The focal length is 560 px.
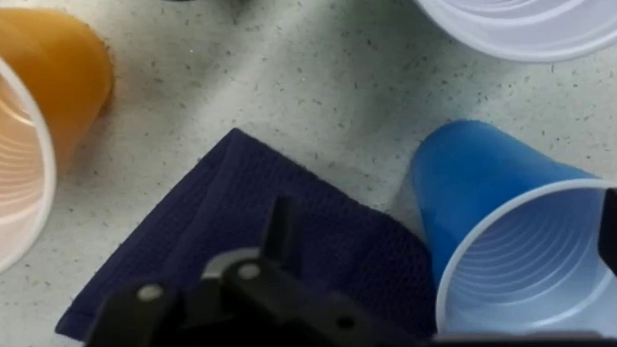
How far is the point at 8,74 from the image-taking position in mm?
156

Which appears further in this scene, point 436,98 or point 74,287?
point 74,287

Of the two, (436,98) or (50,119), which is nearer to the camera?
(50,119)

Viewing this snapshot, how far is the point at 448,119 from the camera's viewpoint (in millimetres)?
291

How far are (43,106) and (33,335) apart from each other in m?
0.214

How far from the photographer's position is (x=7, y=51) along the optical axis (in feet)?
0.534

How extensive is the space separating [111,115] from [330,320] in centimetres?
22.1

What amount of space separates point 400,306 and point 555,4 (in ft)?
0.602

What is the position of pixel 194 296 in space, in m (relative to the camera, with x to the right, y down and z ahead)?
(-0.023, 0.025, 0.119)

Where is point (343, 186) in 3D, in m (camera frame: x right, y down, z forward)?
(0.019, 0.007, 0.303)

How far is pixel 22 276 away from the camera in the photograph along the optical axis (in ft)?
1.038

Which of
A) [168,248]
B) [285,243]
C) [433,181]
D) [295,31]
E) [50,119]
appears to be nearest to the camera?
[285,243]

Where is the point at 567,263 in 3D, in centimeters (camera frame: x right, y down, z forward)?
(11.4, 3.9, 24.2)

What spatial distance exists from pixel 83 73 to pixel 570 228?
0.692 feet

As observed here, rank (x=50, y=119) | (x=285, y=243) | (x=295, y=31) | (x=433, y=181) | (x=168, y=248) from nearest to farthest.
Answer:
(x=285, y=243)
(x=50, y=119)
(x=433, y=181)
(x=295, y=31)
(x=168, y=248)

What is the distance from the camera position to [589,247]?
235 mm

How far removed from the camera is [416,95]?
0.284 metres

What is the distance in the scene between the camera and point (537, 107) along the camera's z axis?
289mm

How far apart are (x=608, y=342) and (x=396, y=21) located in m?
0.204

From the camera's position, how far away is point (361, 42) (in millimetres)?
273

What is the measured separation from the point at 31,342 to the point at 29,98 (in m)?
0.224

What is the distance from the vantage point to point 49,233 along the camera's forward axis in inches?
12.07
